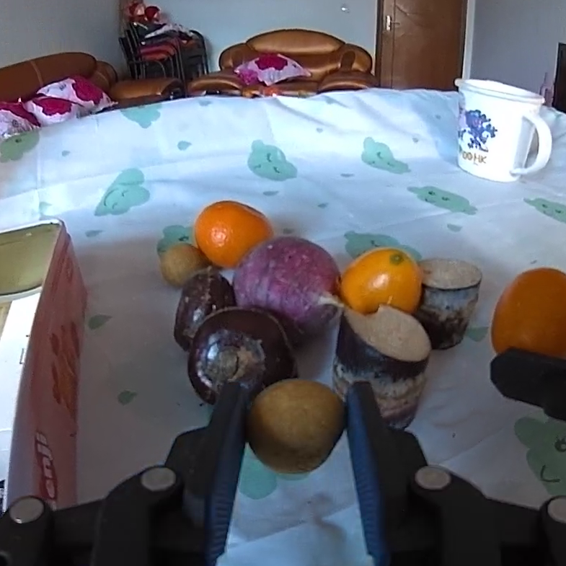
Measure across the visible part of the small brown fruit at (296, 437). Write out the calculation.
True size ≈ 2.5 cm
Endpoints: (296, 378), (296, 474)
Size in pixels = 474 - 378 = 96 px
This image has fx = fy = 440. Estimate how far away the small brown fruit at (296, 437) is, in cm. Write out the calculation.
Depth = focal length * true size / size in pixels = 440 * 2.5 / 96 = 11.5 cm
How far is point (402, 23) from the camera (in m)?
3.619
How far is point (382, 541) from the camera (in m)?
0.068
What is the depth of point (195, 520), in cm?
7.1
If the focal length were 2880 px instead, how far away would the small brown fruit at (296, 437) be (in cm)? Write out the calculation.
Depth = focal length * true size / size in pixels = 2880 * 2.5 / 96 = 75.0 cm
